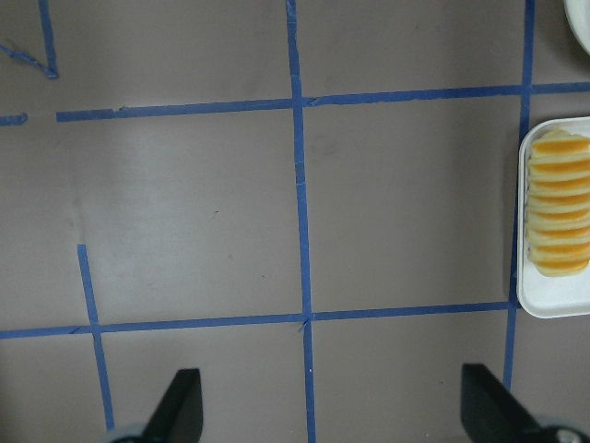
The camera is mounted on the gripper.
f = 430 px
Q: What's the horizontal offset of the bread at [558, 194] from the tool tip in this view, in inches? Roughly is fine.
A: 10 in right
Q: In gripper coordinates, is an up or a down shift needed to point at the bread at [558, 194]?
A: Up
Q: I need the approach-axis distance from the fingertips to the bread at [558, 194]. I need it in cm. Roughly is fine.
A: Approx. 27 cm
